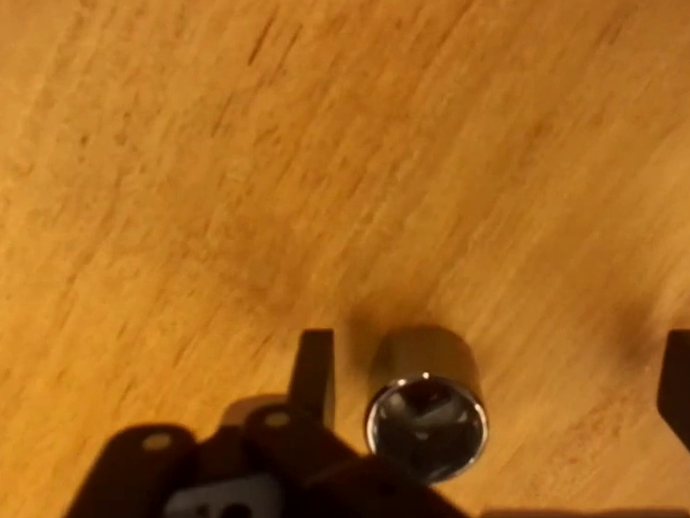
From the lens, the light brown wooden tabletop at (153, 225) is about 17 cm away.
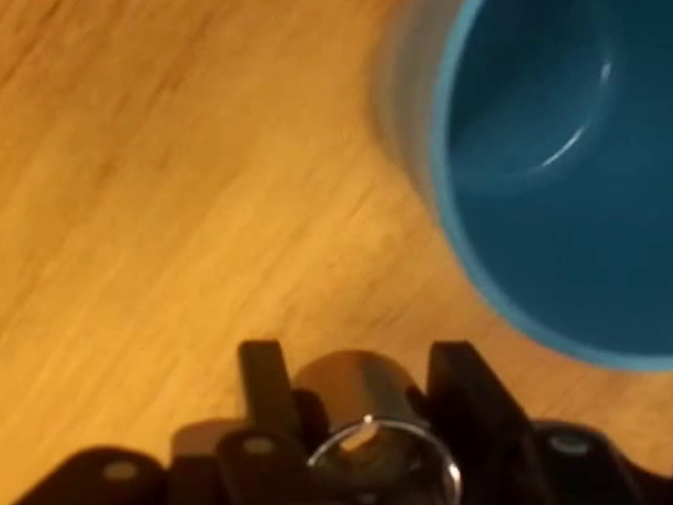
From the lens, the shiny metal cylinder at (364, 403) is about 15 cm away.
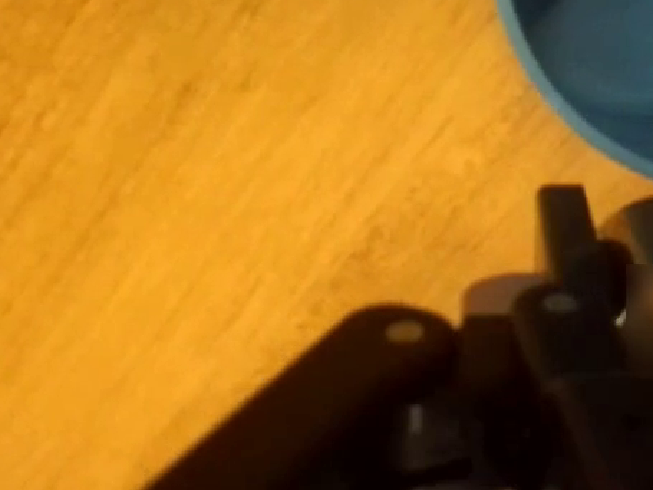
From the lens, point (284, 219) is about 26 cm away.
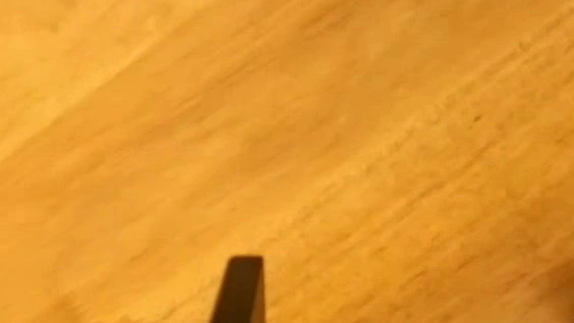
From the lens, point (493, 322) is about 28 cm away.
